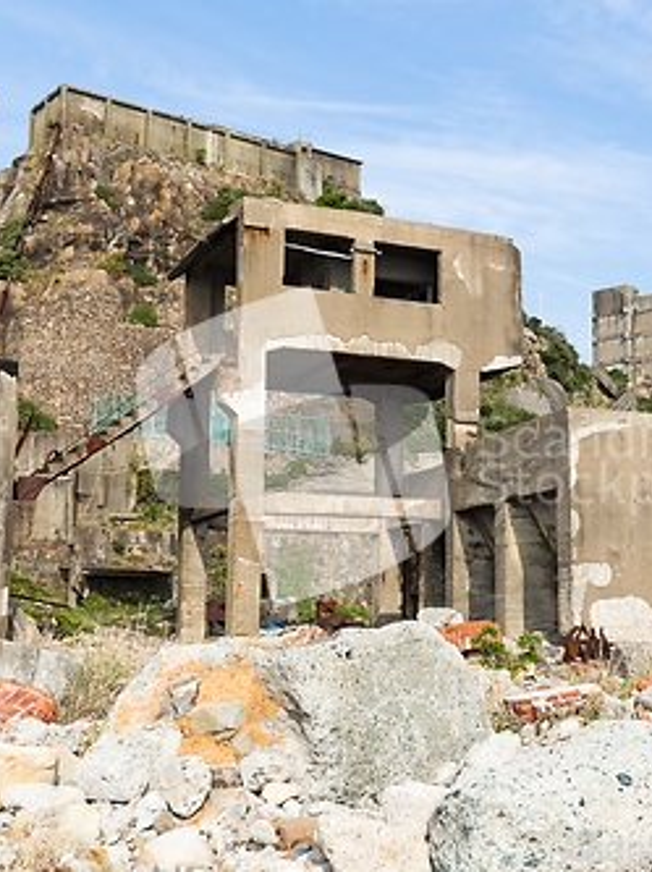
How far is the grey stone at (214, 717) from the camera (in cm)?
641.4
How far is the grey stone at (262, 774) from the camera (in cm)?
602.0
